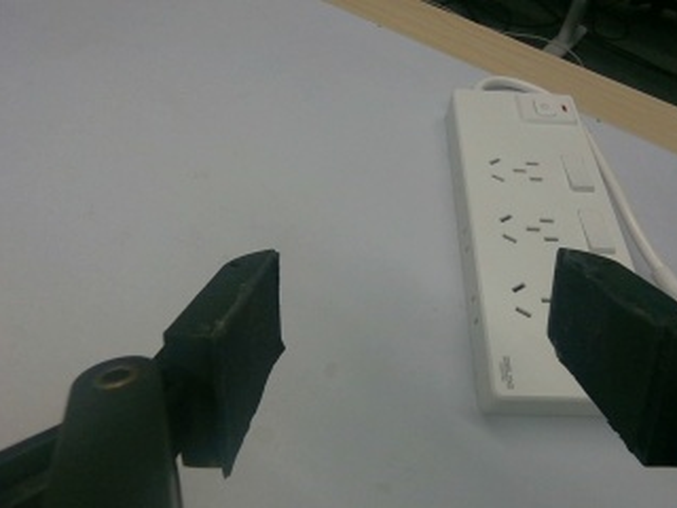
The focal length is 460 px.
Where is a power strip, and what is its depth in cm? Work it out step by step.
Location: (534, 208)
Edges: (464, 259), (623, 242)
Apparent size = sqrt((623 - 464)^2 + (259 - 242)^2) = 160 px
Actual size ≈ 8.8 cm
Depth = focal length * actual size / apparent size = 460 * 8.8 / 160 = 25.3 cm
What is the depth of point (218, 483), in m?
0.20
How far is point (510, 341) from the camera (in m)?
0.21
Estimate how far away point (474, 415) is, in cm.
21.9
